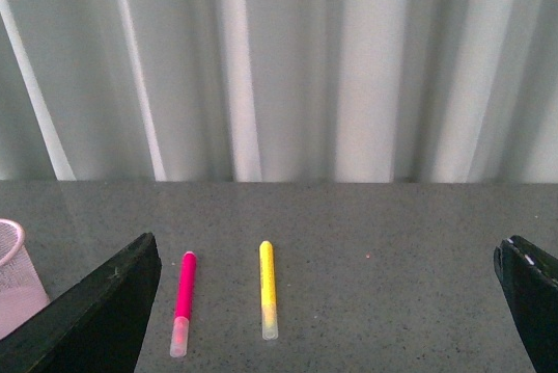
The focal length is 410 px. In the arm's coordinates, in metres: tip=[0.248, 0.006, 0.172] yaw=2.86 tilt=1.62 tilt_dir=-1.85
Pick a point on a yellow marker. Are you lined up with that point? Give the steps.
Yellow marker: pixel (268, 301)
Going straight down, the gripper lands: below the image
Error right in the image ≈ -0.037 m
Error up in the image ≈ 0.238 m
Image right, in the arm's axes = (cos(yaw), sin(yaw)) = (cos(2.86), sin(2.86)) = (-0.961, 0.278)
Image up, in the arm's axes = (-sin(yaw), cos(yaw)) = (-0.278, -0.961)
Move = error right · image right + error up · image up = -0.037 · (-0.961, 0.278) + 0.238 · (-0.278, -0.961) = (-0.031, -0.239) m
Target = tip + move = (0.248, 0.006) + (-0.031, -0.239) = (0.217, -0.233) m
Distance to move = √((-0.031)² + (-0.239)²) = 0.241 m
Lined up (within 0.02 m)? 0.241 ≥ 0.02, so no
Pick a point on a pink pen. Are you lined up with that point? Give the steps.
Pink pen: pixel (182, 299)
Going straight down, the gripper lands: below the image
Error right in the image ≈ -0.128 m
Error up in the image ≈ 0.239 m
Image right, in the arm's axes = (cos(yaw), sin(yaw)) = (cos(2.86), sin(2.86)) = (-0.961, 0.278)
Image up, in the arm's axes = (-sin(yaw), cos(yaw)) = (-0.278, -0.961)
Move = error right · image right + error up · image up = -0.128 · (-0.961, 0.278) + 0.239 · (-0.278, -0.961) = (0.057, -0.265) m
Target = tip + move = (0.248, 0.006) + (0.057, -0.265) = (0.305, -0.259) m
Distance to move = √(0.057² + (-0.265)²) = 0.271 m
Lined up (within 0.02 m)? 0.271 ≥ 0.02, so no
